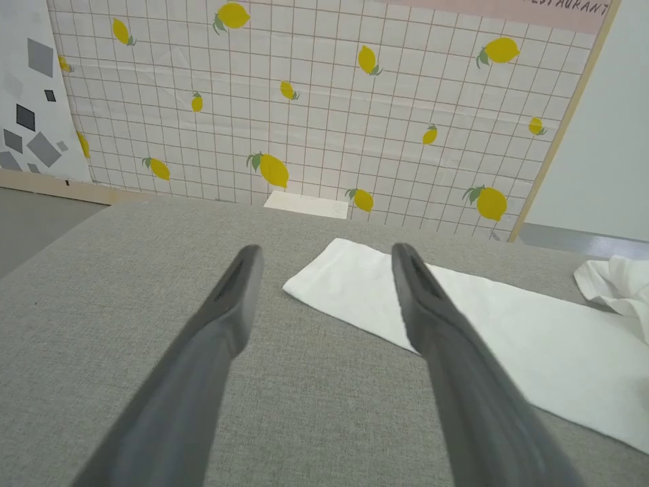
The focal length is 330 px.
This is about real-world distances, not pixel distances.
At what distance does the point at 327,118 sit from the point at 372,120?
0.112 m

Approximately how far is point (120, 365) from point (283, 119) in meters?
0.751

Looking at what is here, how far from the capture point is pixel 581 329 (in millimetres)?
286

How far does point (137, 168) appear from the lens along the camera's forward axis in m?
0.972

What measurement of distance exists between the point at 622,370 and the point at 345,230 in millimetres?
273

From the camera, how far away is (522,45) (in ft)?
2.313

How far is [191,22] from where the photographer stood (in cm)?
74.2

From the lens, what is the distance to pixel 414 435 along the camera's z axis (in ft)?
0.638

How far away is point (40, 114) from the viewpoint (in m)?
0.895

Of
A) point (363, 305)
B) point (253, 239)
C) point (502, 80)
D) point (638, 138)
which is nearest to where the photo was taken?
point (363, 305)

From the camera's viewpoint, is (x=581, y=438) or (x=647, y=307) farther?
(x=647, y=307)

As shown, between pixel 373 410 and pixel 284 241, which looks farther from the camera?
pixel 284 241

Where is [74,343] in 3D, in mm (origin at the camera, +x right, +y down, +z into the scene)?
(-175, 70, 223)

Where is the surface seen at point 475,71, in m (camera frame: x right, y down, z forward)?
(0.339, -0.389, 0.742)

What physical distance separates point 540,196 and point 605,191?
0.190 meters

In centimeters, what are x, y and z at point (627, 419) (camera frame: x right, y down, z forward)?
(19.8, 11.5, 21.7)

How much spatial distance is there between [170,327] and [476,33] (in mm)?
819

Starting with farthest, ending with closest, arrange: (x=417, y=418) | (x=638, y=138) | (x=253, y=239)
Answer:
(x=638, y=138)
(x=253, y=239)
(x=417, y=418)

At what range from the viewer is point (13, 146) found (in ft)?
3.161

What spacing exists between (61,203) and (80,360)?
1123 mm

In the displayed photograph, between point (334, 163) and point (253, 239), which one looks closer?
point (253, 239)

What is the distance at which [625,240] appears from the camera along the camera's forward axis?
111.8 centimetres

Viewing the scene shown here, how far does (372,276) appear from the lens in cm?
31.8
